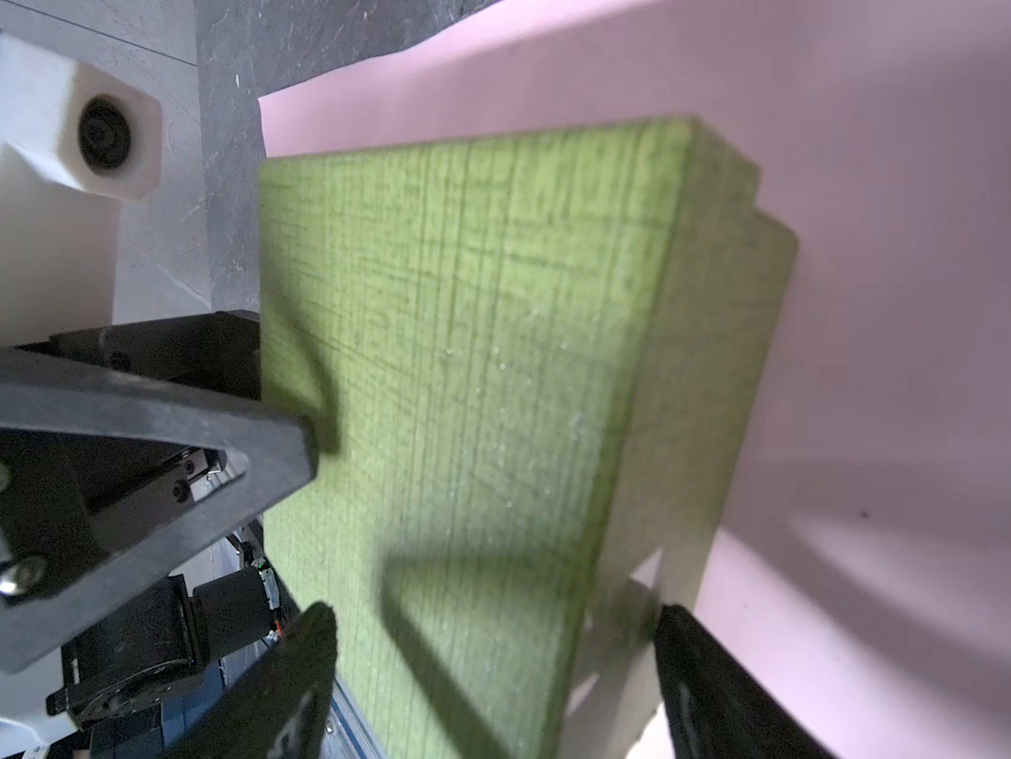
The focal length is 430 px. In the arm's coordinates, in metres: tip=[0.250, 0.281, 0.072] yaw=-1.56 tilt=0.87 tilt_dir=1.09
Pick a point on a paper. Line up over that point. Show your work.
Paper: pixel (917, 594)
Going straight down, the gripper lands at: (494, 622)
Offset right in the image ≈ 0.065 m
Offset up in the image ≈ 0.010 m
Image right, in the arm's axes = (cos(yaw), sin(yaw)) = (cos(-1.56), sin(-1.56)) = (0.011, -1.000)
Image up, in the arm's axes = (-sin(yaw), cos(yaw)) = (1.000, 0.011)
Move = offset right · image right + offset up · image up = 0.065 · (0.011, -1.000) + 0.010 · (1.000, 0.011) = (0.011, -0.065) m
Target = tip + move = (0.250, 0.281) + (0.011, -0.065) = (0.261, 0.216) m
Distance to move = √(0.011² + (-0.065)²) = 0.066 m
Lined up before moving (within 0.02 m)? 0.066 ≥ 0.02, so no
